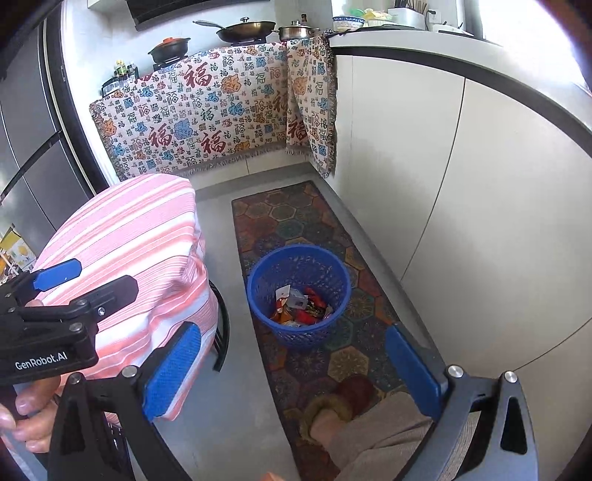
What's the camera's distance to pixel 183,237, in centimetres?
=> 38.1cm
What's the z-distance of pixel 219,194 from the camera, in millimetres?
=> 1236mm
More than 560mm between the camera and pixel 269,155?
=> Yes
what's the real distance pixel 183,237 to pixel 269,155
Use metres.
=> 0.906m
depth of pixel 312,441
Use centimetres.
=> 40.7cm
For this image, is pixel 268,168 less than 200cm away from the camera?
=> Yes
